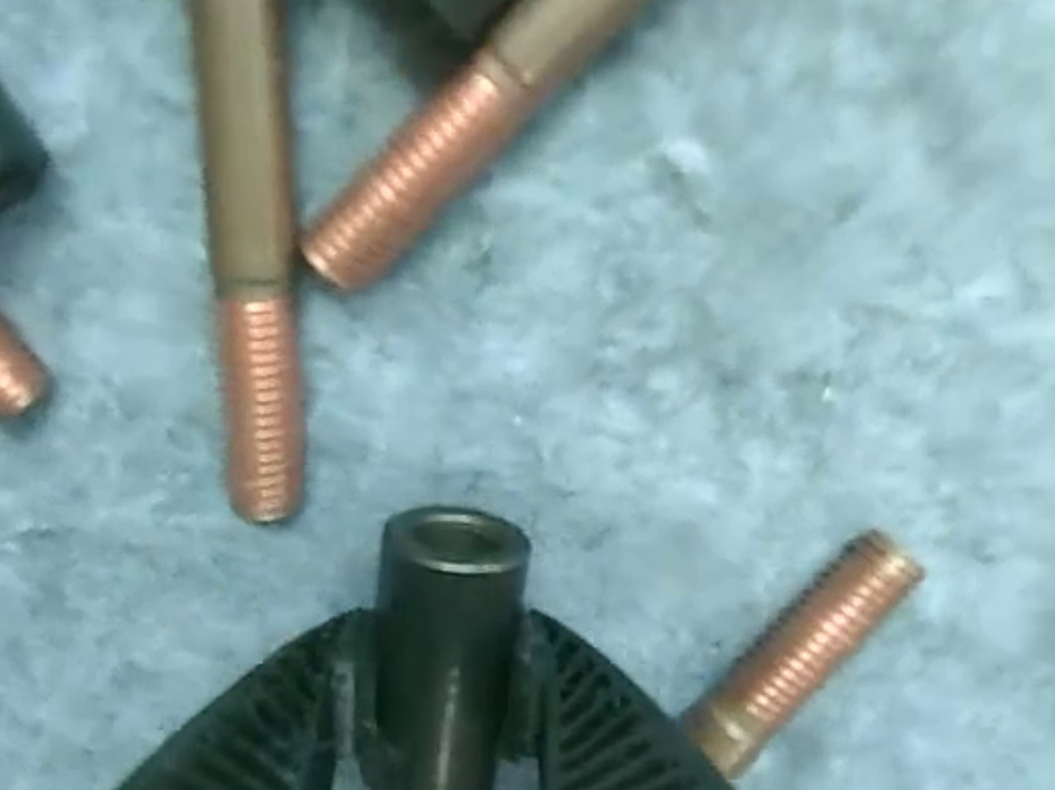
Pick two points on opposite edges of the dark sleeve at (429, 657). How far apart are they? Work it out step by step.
Real span ~ 2.0 cm
Edges: (350, 646), (516, 670)
Span in the image = sqrt((516 - 350)**2 + (670 - 646)**2) = 168 px
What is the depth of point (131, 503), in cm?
12.0
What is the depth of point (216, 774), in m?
0.093
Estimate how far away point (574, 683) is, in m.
0.107
